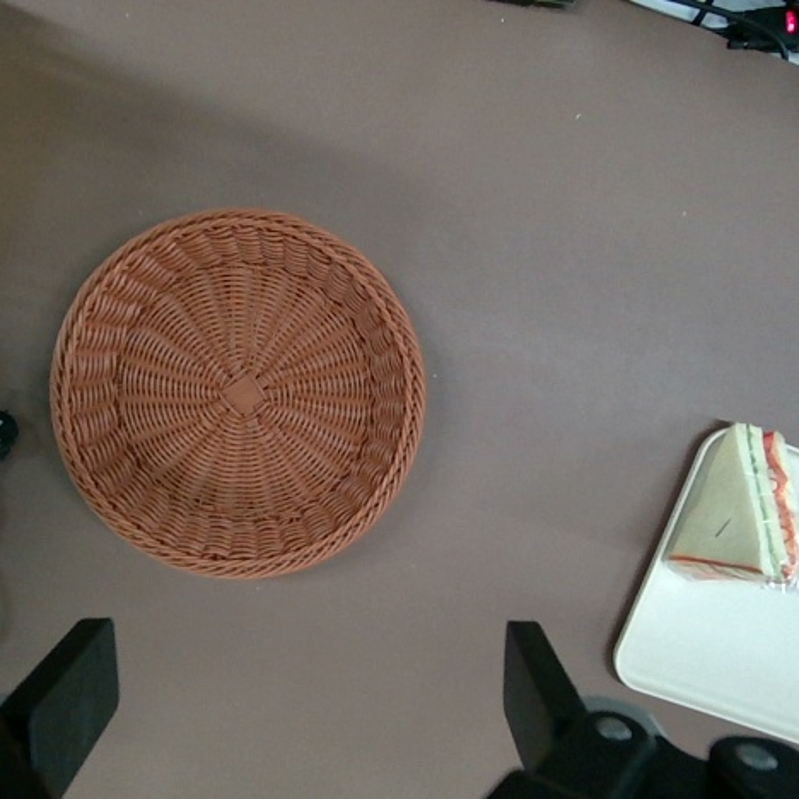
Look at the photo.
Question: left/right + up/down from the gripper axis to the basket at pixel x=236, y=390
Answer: 94 millimeters to the left and 10 millimeters up should do it.

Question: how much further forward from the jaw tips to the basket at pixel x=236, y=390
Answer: Around 403 millimeters to go.

